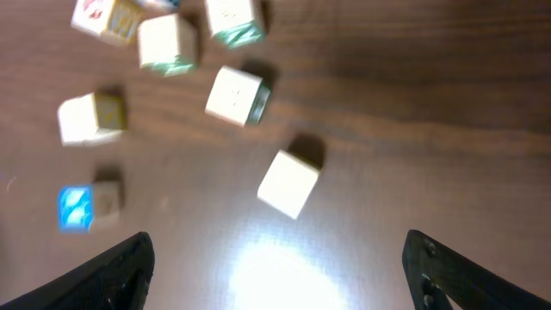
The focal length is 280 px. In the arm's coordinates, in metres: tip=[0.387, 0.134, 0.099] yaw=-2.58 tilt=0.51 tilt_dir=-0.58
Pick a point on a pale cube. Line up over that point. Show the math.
Pale cube: pixel (288, 182)
Where the gripper would land: (302, 213)
Error right in the image ≈ -0.009 m
Error up in the image ≈ 0.019 m
Image right, in the arm's axes = (cos(yaw), sin(yaw)) = (cos(-2.58), sin(-2.58)) = (-0.846, -0.533)
Image up, in the arm's axes = (-sin(yaw), cos(yaw)) = (0.533, -0.846)
Move = error right × image right + error up × image up = -0.009 × (-0.846, -0.533) + 0.019 × (0.533, -0.846) = (0.018, -0.011) m
Target = tip + move = (0.387, 0.134) + (0.018, -0.011) = (0.405, 0.123) m
Distance to move = √(0.018² + (-0.011)²) = 0.021 m
Lined up already (within 0.02 m)? 0.021 ≥ 0.02, so no
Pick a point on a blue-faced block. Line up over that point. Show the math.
Blue-faced block: pixel (77, 207)
Where the gripper would land: (302, 213)
Error right in the image ≈ -0.175 m
Error up in the image ≈ -0.006 m (as if seen from straight overhead; perspective puts the point's pixel above the landing spot)
Image right, in the arm's axes = (cos(yaw), sin(yaw)) = (cos(-2.58), sin(-2.58)) = (-0.846, -0.533)
Image up, in the arm's axes = (-sin(yaw), cos(yaw)) = (0.533, -0.846)
Move = error right × image right + error up × image up = -0.175 × (-0.846, -0.533) + (-0.006) × (0.533, -0.846) = (0.145, 0.098) m
Target = tip + move = (0.387, 0.134) + (0.145, 0.098) = (0.532, 0.232) m
Distance to move = √(0.145² + 0.098²) = 0.175 m
Lined up already (within 0.02 m)? 0.175 ≥ 0.02, so no
